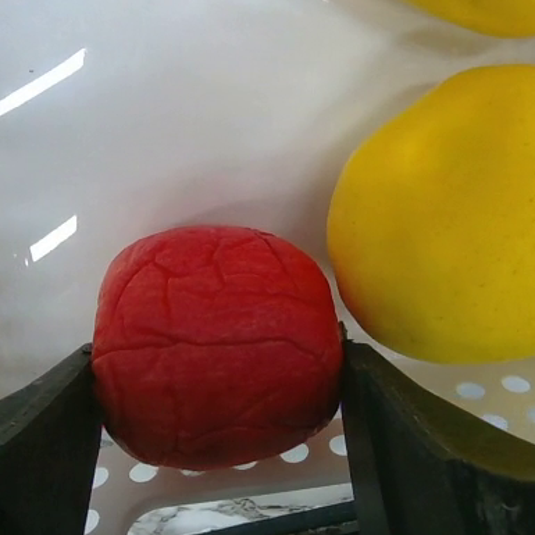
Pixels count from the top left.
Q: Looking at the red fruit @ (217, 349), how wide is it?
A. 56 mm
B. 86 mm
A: A
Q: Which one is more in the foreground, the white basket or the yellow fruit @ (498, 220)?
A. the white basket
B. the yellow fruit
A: B
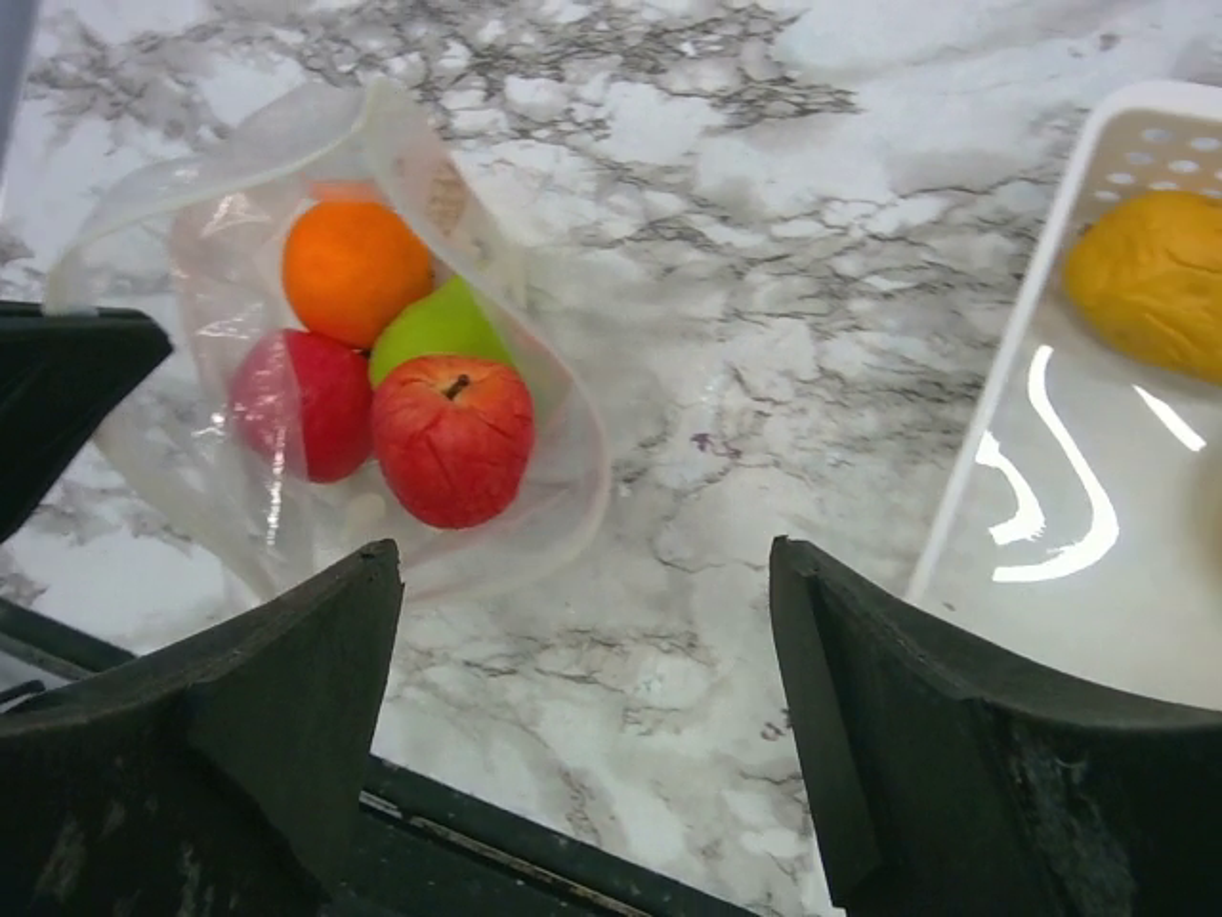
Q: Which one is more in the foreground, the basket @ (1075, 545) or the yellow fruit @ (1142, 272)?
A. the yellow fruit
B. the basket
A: A
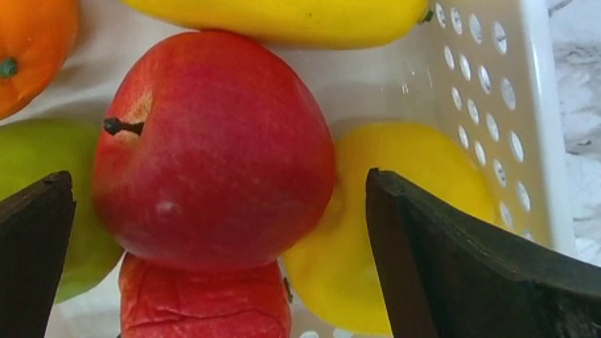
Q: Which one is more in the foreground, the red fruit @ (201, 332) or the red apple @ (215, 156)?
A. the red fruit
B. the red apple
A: B
